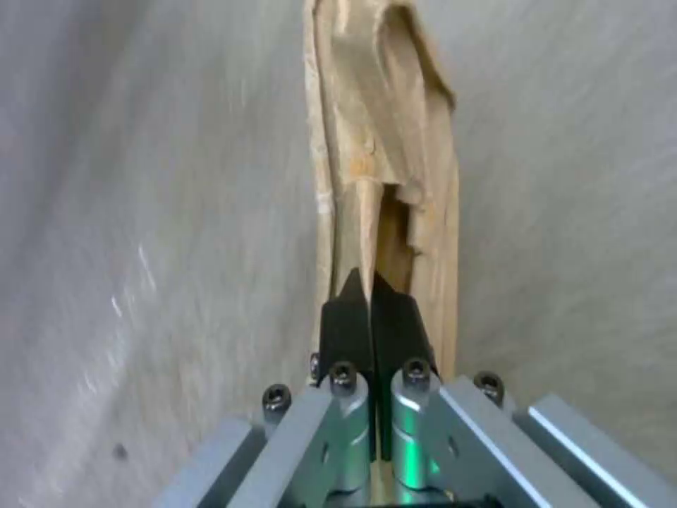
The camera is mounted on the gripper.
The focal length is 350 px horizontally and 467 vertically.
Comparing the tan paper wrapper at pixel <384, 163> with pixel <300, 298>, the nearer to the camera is the tan paper wrapper at pixel <384, 163>.
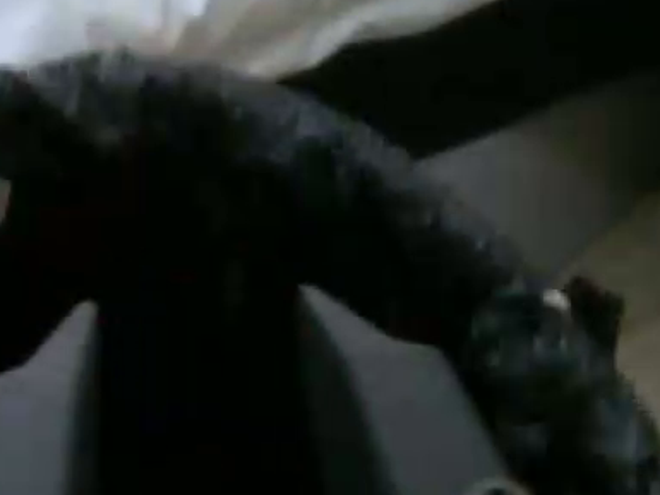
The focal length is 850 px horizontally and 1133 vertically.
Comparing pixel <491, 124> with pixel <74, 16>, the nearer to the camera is pixel <74, 16>.
